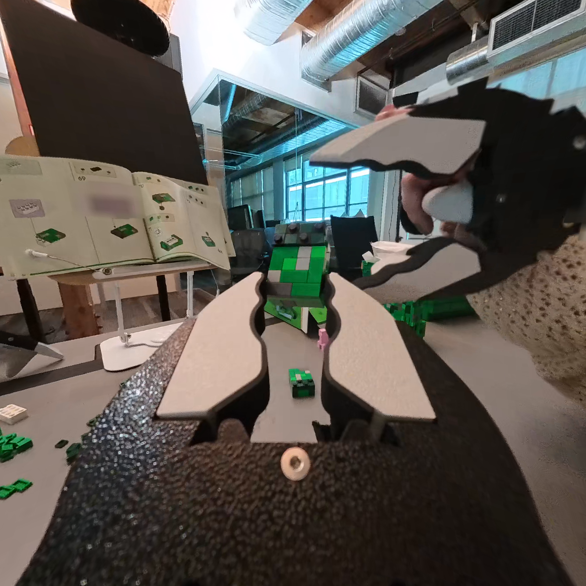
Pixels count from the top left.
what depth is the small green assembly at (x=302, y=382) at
About 35.5 cm.

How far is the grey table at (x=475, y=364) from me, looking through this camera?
About 43.1 cm.

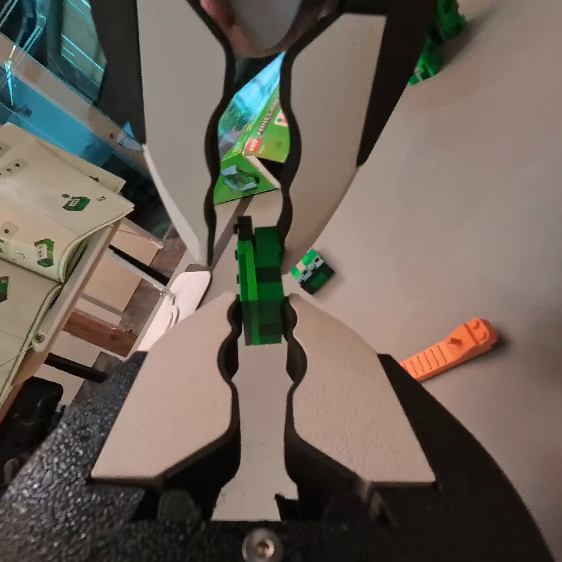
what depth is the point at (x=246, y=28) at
About 12.6 cm.

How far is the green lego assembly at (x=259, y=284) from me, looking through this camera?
About 12.4 cm.

